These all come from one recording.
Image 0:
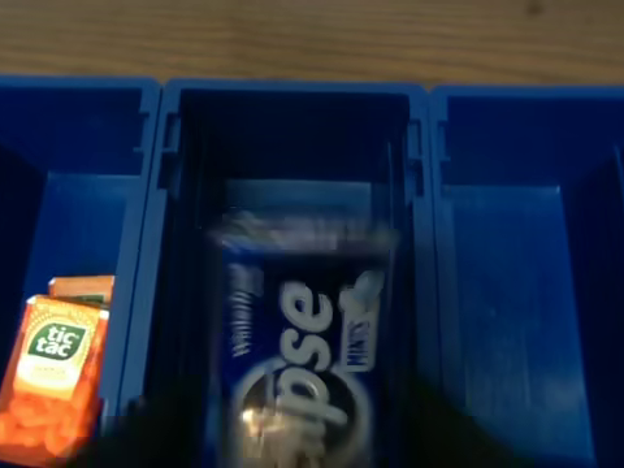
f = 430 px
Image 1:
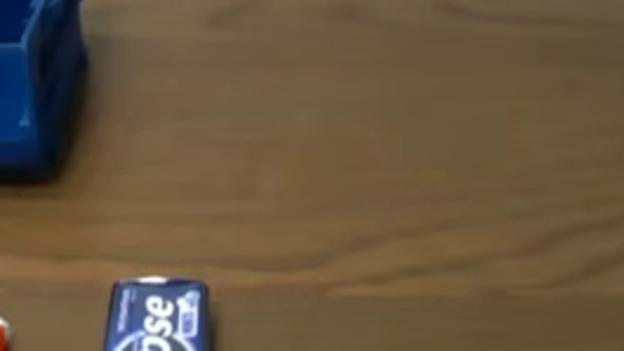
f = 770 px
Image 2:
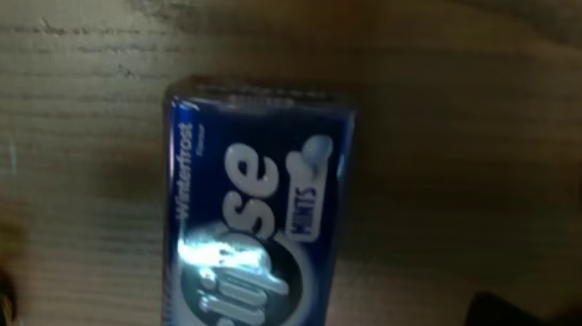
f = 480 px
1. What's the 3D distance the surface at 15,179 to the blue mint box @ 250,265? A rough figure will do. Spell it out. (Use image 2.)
seven centimetres
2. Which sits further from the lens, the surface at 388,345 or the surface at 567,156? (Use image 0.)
the surface at 567,156
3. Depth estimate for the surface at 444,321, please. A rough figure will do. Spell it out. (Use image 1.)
thirty-three centimetres
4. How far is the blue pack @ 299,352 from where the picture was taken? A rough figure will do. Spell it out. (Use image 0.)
eight centimetres
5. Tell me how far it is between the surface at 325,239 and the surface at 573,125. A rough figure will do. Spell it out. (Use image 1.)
seventeen centimetres
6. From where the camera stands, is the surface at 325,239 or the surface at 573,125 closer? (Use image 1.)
the surface at 325,239
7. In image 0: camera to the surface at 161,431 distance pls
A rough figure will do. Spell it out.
seven centimetres
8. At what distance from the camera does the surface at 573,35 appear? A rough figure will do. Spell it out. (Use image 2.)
twelve centimetres
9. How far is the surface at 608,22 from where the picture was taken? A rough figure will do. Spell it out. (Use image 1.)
fifty-five centimetres
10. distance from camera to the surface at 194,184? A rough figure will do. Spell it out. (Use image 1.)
thirty-nine centimetres
